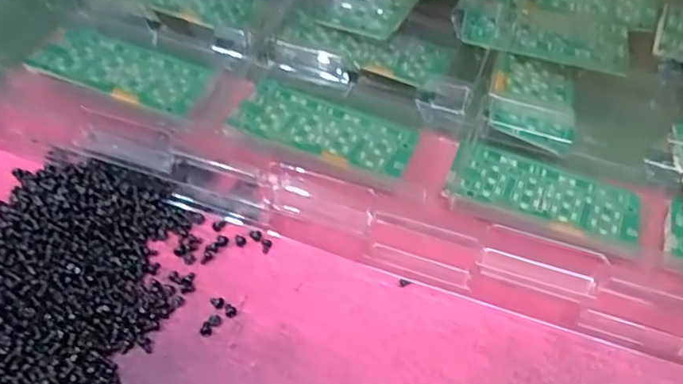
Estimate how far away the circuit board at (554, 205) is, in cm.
31.3
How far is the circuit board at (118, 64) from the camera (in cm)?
34.2
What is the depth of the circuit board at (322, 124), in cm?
32.8
